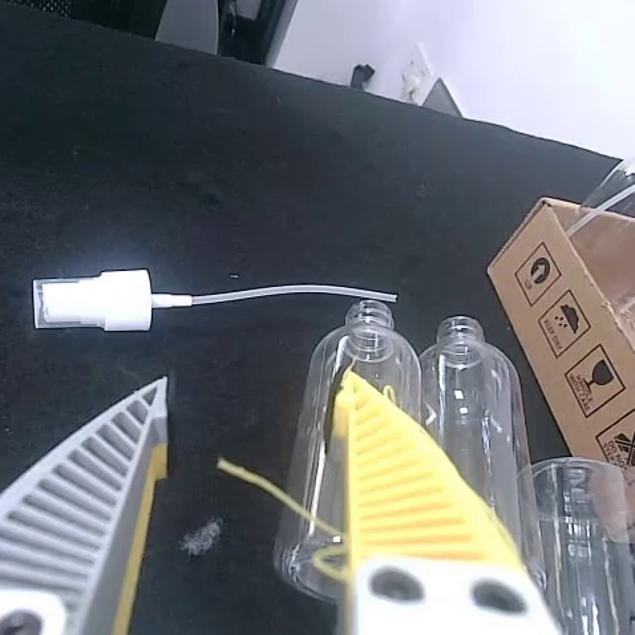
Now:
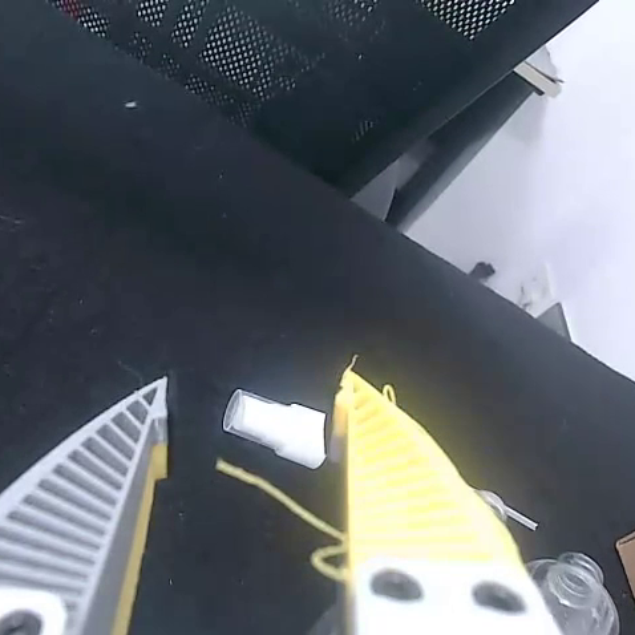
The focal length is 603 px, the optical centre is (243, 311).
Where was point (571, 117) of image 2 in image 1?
out of view
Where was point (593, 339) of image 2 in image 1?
[478, 100]
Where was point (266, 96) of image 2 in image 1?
out of view
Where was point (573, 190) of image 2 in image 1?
out of view
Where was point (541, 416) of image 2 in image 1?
[387, 180]
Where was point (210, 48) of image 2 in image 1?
out of view
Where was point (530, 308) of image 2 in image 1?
[415, 95]
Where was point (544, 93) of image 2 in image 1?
out of view
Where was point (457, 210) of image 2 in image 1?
[317, 21]
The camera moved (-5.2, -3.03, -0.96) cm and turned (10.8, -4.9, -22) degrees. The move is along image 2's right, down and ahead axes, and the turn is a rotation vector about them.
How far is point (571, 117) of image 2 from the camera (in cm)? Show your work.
Same point in image 1: out of view, so can't triangulate
Depth ≈ 168.2 cm
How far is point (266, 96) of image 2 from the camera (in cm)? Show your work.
Same point in image 1: out of view, so can't triangulate
Depth ≈ 48.6 cm
